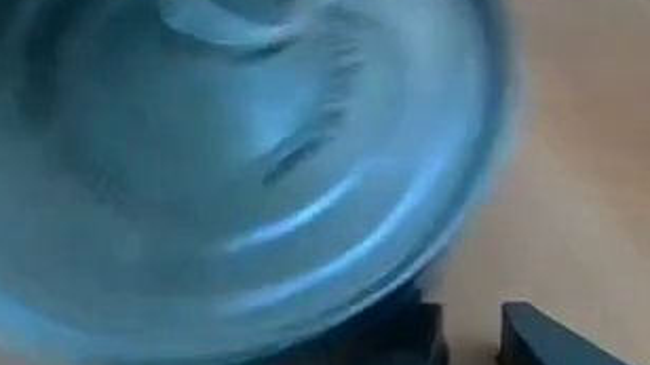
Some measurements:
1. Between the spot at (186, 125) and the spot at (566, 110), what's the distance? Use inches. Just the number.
2.7
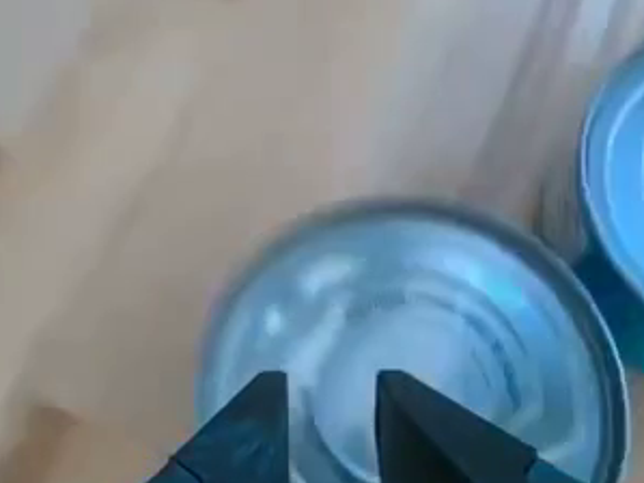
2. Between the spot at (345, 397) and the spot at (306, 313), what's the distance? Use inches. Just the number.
0.7
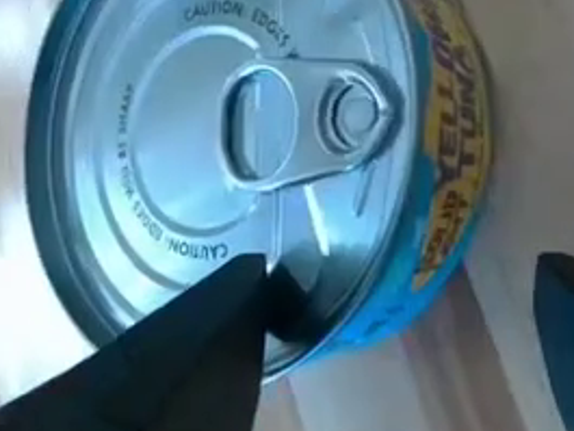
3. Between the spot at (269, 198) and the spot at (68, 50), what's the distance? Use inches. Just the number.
2.2
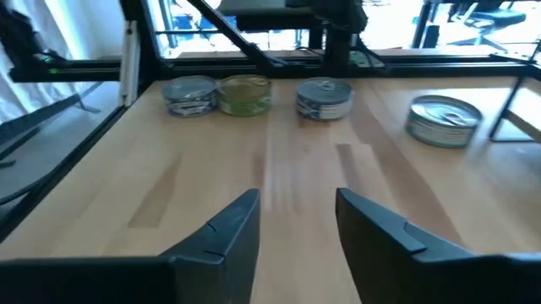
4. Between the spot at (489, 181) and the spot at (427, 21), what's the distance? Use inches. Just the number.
104.3
